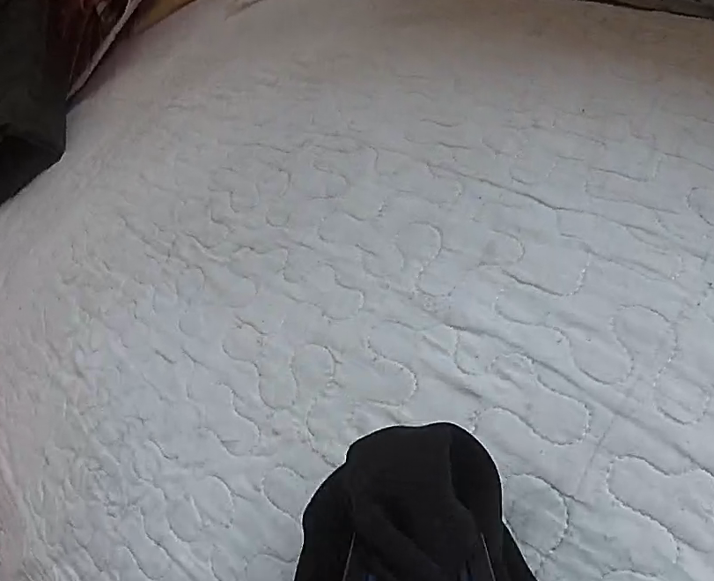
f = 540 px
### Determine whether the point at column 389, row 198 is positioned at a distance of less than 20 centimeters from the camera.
Nope

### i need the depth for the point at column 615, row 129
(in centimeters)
Approximately 21.3 centimeters

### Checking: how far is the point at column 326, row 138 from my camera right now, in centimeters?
Approximately 28.3 centimeters

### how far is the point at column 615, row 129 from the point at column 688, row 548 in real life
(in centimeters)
Approximately 17.4 centimeters

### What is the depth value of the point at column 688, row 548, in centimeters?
Approximately 11.8 centimeters

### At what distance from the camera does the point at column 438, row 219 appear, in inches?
Approximately 8.6 inches

